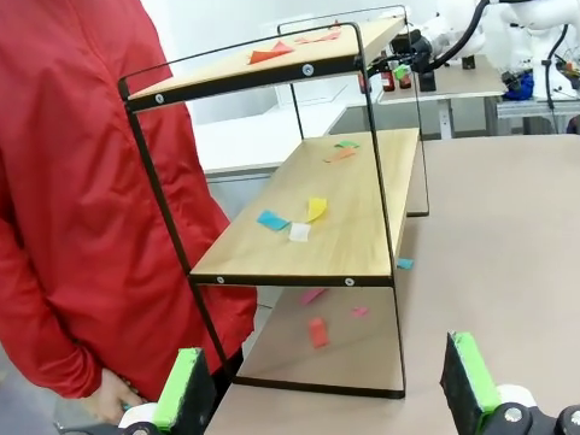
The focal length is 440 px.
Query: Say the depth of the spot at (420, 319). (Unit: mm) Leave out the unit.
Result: 521
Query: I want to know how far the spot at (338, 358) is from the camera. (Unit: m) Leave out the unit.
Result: 0.498
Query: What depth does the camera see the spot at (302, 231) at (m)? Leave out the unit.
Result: 0.447
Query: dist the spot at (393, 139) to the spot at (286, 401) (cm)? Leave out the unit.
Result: 40.8
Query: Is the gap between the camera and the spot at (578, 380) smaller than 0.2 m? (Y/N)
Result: N
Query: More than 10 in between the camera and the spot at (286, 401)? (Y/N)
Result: Y
